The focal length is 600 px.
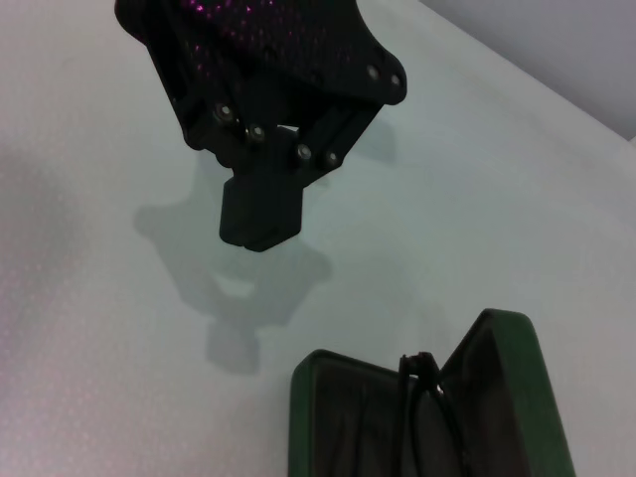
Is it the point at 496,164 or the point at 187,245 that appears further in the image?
the point at 496,164

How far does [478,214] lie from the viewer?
447 mm

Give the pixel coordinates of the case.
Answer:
(520, 383)

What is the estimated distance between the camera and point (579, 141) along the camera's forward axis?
25.41 inches

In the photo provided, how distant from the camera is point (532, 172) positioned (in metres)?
0.537

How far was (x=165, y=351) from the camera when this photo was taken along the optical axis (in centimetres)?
24.8

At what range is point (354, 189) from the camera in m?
0.382

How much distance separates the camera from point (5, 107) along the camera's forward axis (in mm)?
274

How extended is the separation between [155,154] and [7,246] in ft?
0.301

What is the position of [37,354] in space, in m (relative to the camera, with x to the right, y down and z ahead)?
(-0.104, 0.041, 0.220)

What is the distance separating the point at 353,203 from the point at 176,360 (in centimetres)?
16.4

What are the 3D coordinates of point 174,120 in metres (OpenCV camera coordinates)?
(-0.082, -0.065, 0.328)

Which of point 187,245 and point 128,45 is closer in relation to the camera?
point 187,245

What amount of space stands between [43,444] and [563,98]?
0.654 m

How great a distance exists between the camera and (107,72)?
32.2 cm

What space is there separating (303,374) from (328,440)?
31 mm

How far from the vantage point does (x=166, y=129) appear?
321 millimetres

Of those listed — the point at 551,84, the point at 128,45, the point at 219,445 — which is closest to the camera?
the point at 219,445
